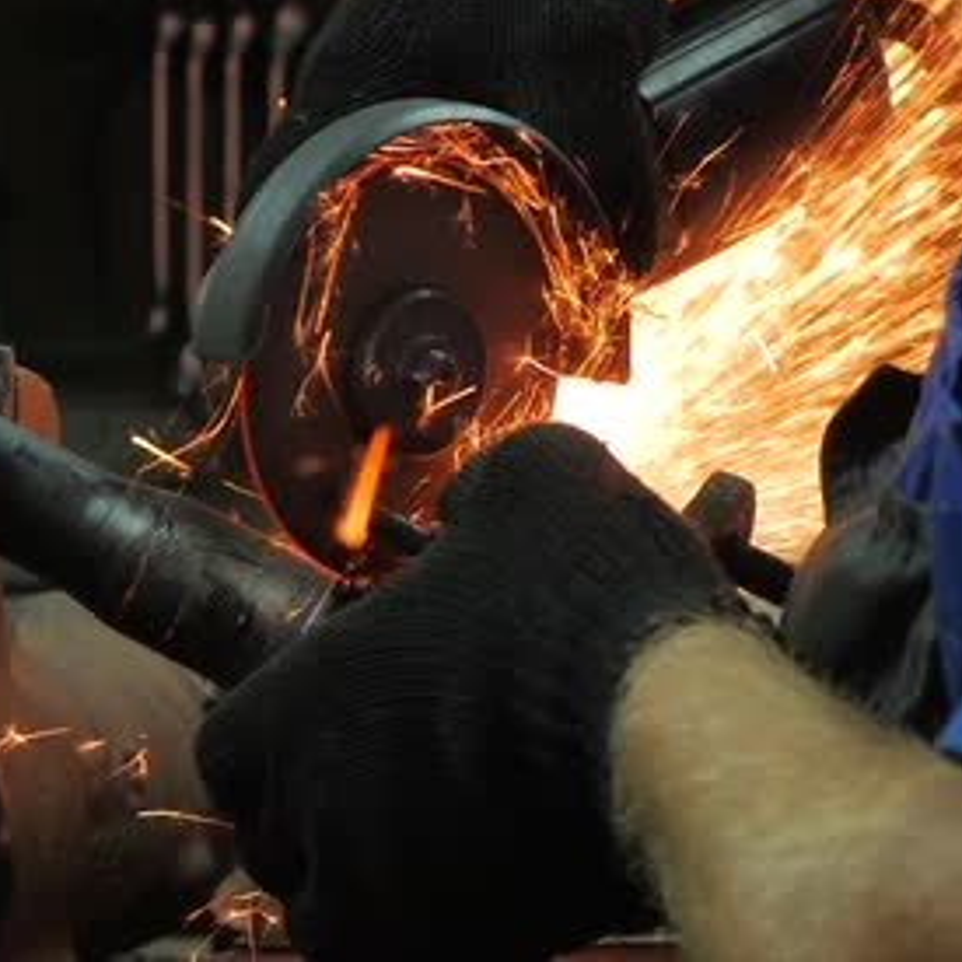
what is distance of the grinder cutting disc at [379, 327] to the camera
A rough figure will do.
It's roughly 1047 mm from the lens.

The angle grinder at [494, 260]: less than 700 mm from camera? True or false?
false

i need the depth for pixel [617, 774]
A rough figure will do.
Around 875 mm.

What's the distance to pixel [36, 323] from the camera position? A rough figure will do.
It's about 2090 mm away.

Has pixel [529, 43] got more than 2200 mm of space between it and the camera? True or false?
false

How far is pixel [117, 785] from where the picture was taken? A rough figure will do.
The camera is 1151 mm from pixel [117, 785].

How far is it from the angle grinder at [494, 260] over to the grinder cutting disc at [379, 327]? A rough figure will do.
I get 42 mm.

